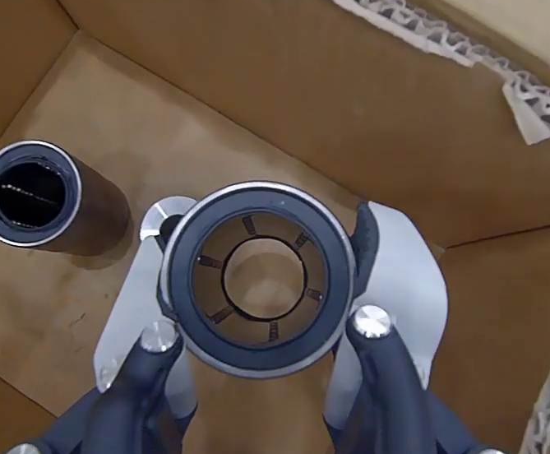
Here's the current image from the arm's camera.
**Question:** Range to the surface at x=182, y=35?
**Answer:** 18.8 cm

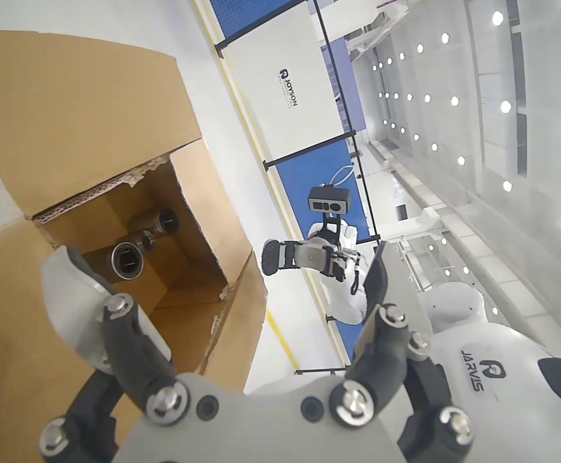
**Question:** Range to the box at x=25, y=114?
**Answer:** 14.6 cm

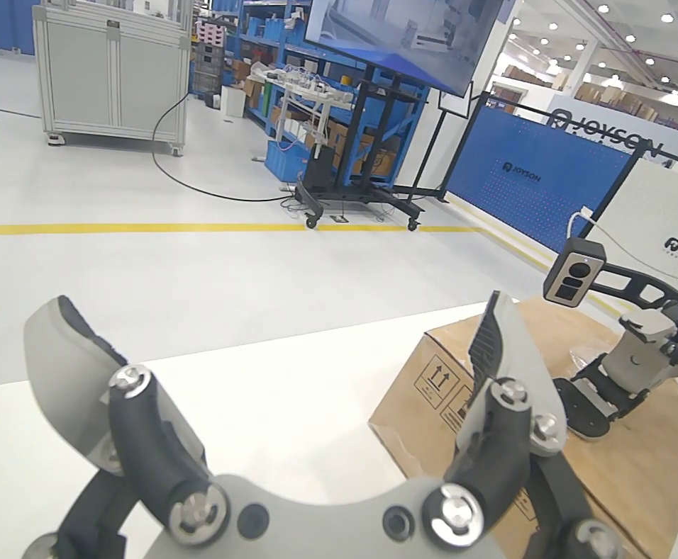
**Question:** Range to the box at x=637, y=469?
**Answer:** 27.4 cm

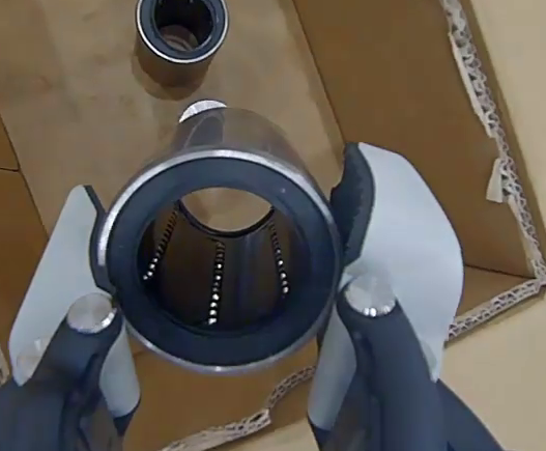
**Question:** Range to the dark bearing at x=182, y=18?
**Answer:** 28.9 cm

